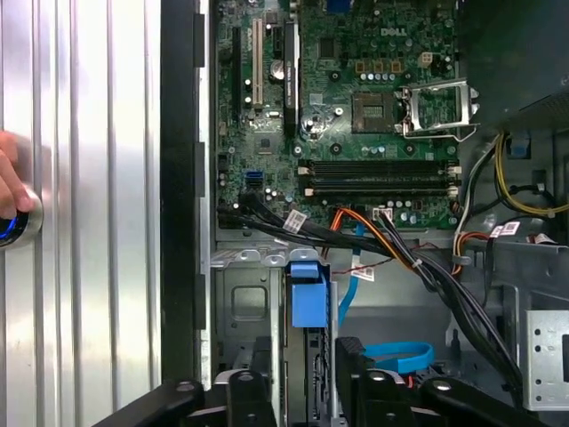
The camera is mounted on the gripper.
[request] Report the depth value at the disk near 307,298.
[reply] The camera is 21.4cm from the disk near 307,298.
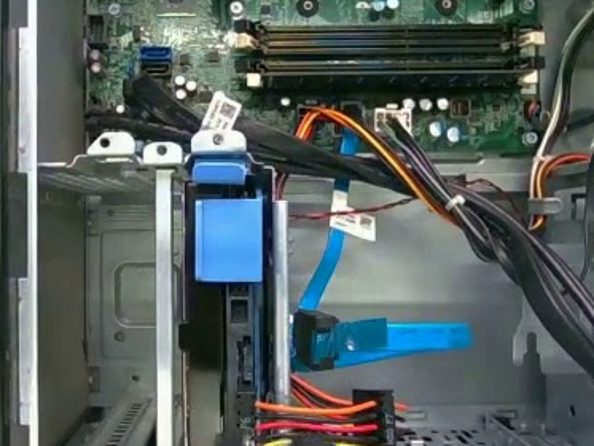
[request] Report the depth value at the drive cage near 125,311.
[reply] The camera is 34.9cm from the drive cage near 125,311.
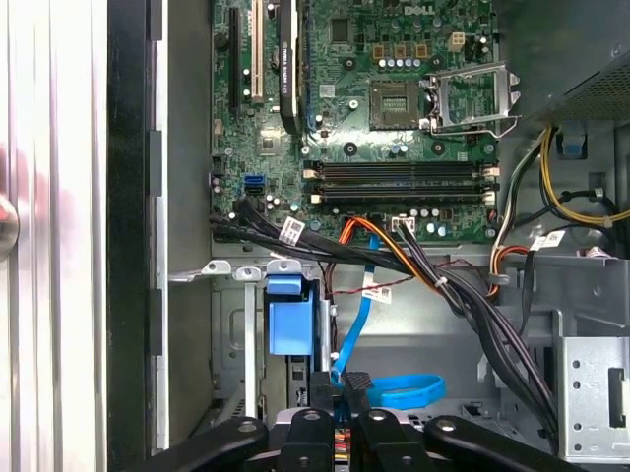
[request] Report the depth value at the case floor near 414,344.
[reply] The camera is 35.0cm from the case floor near 414,344.
